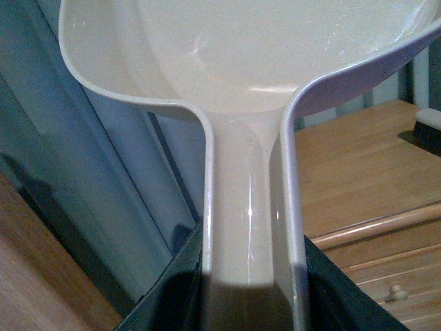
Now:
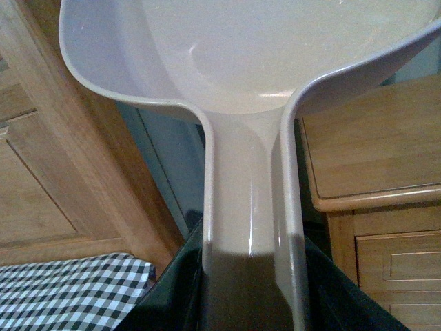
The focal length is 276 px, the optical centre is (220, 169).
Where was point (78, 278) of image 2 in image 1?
out of view
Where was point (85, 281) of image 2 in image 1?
out of view
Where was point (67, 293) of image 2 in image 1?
out of view
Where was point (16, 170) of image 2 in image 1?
out of view
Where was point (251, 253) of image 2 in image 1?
moved
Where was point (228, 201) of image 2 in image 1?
moved
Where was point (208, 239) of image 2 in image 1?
moved
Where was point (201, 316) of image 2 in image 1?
on the gripper
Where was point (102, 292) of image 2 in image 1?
out of view
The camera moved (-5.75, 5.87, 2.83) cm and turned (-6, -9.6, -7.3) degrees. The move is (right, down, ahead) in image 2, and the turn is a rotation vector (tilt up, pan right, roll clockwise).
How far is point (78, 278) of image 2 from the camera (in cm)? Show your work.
In image 1: out of view, so can't triangulate
Estimated depth ≈ 43.6 cm
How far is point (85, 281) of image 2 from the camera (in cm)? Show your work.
In image 1: out of view, so can't triangulate
Estimated depth ≈ 42.4 cm
